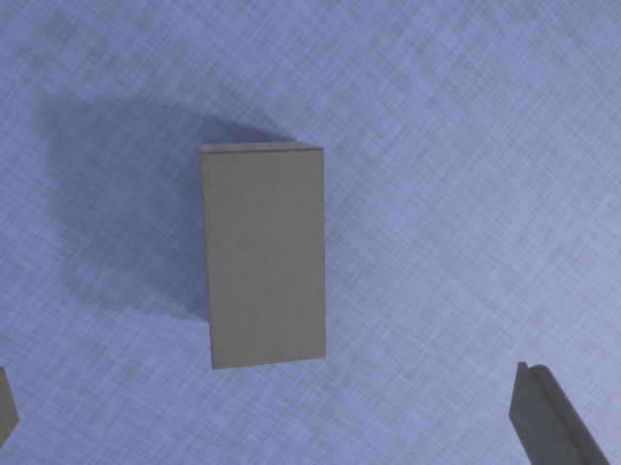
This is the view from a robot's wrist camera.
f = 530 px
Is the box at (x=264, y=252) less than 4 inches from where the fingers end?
yes
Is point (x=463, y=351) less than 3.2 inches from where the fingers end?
no
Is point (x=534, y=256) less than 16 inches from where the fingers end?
yes
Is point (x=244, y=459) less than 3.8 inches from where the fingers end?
no
